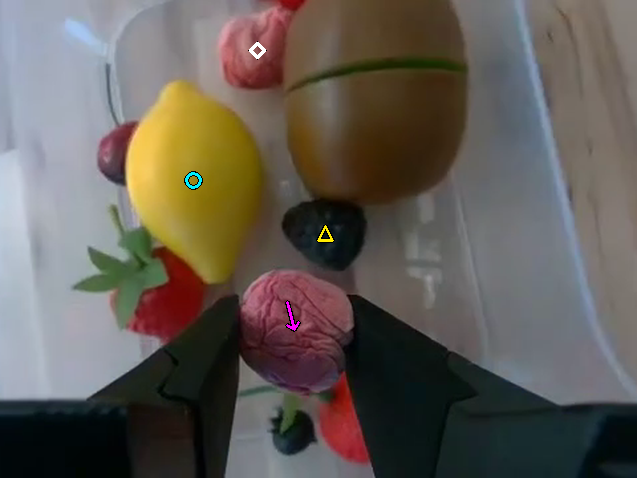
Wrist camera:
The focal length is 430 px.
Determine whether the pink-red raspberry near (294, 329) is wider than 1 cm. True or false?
true

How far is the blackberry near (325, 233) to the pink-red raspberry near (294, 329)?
5.0 cm

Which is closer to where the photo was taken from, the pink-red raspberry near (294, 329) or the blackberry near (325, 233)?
the pink-red raspberry

